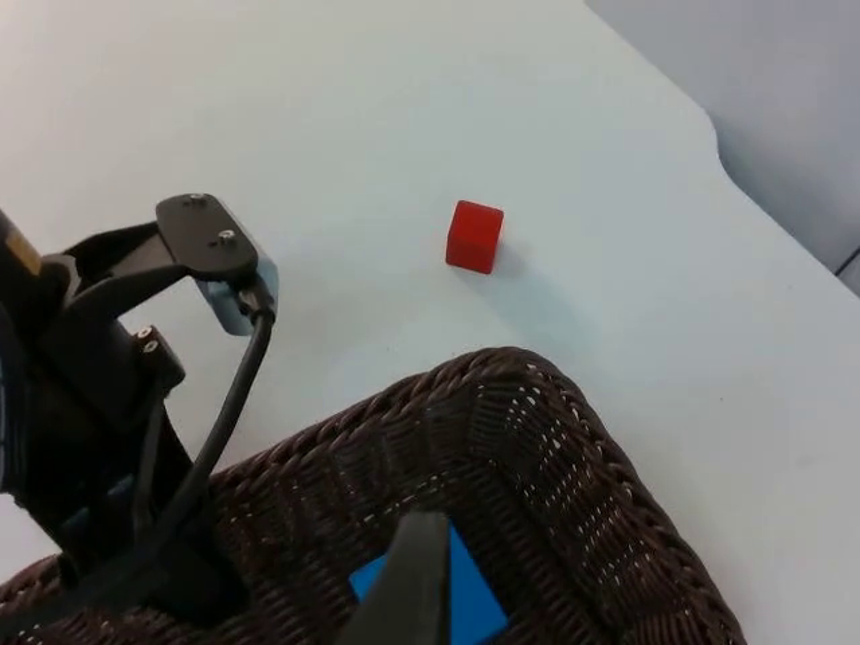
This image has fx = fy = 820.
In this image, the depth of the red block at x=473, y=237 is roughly 47.1 cm.
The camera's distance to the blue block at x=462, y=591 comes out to 34.2 cm.
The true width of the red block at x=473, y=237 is 2.9 cm.
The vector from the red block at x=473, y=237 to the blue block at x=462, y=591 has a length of 21.0 cm.
